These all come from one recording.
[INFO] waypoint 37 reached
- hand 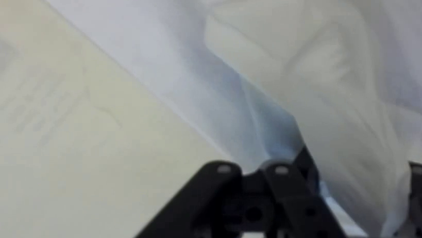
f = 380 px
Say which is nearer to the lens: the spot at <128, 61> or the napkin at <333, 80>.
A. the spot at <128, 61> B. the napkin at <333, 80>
B
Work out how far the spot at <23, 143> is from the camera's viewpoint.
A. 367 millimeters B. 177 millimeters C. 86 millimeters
B
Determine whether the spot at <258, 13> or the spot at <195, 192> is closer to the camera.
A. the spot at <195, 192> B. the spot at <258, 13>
A
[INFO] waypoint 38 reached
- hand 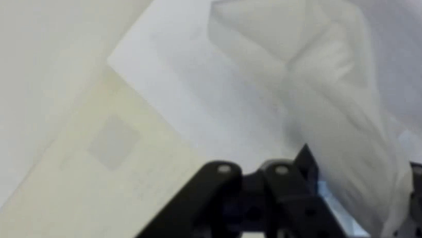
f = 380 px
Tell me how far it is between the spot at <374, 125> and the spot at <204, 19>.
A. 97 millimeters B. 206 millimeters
A
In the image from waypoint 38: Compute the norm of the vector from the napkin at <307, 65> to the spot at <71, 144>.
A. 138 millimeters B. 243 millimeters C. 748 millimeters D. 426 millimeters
A
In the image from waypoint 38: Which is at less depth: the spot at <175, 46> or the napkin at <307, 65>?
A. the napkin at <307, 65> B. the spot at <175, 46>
A
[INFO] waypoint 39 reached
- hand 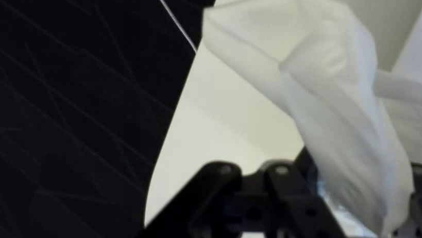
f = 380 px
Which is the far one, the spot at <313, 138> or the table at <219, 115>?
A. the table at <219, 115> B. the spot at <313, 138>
A
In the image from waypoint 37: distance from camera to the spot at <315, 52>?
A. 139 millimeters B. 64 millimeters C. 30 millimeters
A
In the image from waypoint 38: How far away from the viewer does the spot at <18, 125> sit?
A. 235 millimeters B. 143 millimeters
A
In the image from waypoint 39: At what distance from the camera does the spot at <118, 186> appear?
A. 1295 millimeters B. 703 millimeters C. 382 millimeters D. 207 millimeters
A
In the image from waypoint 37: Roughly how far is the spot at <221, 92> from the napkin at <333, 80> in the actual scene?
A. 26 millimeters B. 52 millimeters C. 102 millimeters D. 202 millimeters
B
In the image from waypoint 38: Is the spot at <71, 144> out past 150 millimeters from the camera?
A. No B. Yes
B
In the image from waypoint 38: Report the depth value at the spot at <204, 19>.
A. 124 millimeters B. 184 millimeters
B
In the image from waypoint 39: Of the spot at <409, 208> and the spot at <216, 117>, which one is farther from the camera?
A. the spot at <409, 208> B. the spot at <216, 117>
B
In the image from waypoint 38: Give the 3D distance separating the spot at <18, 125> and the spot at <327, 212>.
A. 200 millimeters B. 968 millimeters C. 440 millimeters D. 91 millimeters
A
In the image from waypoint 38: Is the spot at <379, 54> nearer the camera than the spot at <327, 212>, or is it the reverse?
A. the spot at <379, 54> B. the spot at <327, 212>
B
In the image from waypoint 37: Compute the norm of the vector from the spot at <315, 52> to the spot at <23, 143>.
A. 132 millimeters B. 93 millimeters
A
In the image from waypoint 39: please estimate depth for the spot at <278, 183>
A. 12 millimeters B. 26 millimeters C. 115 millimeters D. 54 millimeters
C
